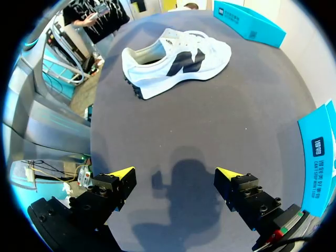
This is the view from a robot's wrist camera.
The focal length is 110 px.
Find out if point (232, 165) is farther than 10 centimetres from the camera
Yes
how far away is the sneaker near (173, 60) from the camera in this shot
Use a full sentence.
Along the camera's viewing axis, the sneaker near (173, 60) is 18.6 centimetres out.
Range to point (150, 61)? Use a full sentence.
The z-distance from the camera to point (150, 61) is 22.8 centimetres.
